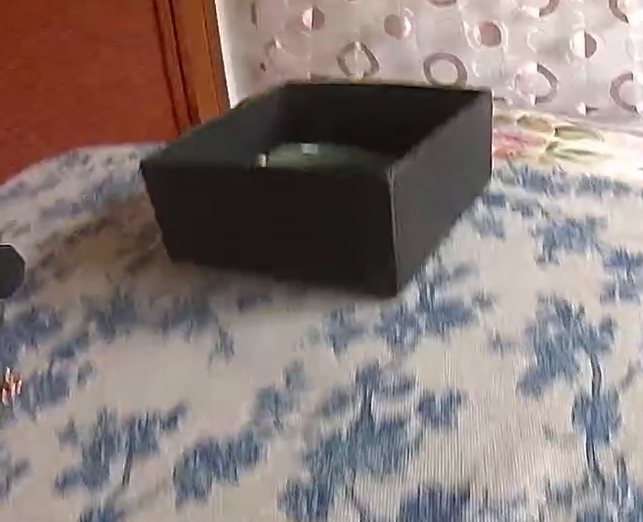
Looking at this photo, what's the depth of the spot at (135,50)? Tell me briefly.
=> Around 128.8 centimetres.
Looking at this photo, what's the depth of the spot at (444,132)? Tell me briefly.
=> Around 25.1 centimetres.
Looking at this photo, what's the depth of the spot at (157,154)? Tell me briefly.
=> Around 28.1 centimetres.
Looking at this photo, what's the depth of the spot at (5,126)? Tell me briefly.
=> Around 100.5 centimetres.
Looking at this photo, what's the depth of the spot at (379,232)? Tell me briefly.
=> Around 22.7 centimetres.
